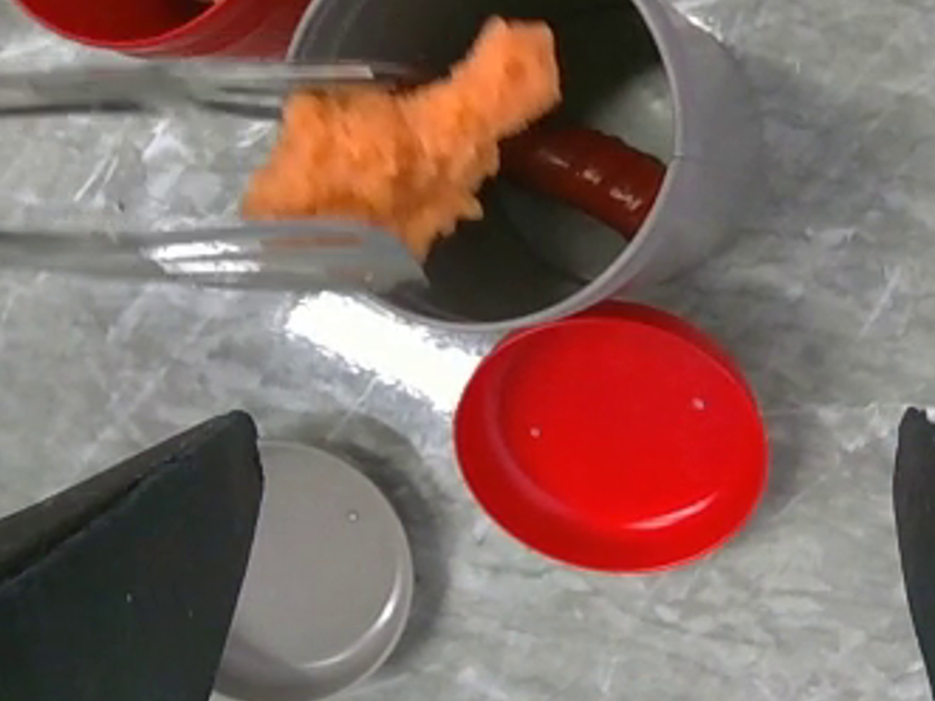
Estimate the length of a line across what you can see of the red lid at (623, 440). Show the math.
Real size: about 11.1 cm
Opposite edges: (474, 492), (752, 396)
Size in pixels = sqrt((752 - 474)^2 + (492 - 396)^2) = 294 px
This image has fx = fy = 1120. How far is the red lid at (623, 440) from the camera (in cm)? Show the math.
Distance from the camera = focal length * real size / size in pixels = 1120 * 11.1 / 294 = 42.3 cm
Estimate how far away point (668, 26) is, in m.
0.270
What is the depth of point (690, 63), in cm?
28.4
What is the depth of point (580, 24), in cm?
41.7
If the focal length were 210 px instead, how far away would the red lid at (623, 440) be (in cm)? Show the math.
Distance from the camera = focal length * real size / size in pixels = 210 * 11.1 / 294 = 7.9 cm
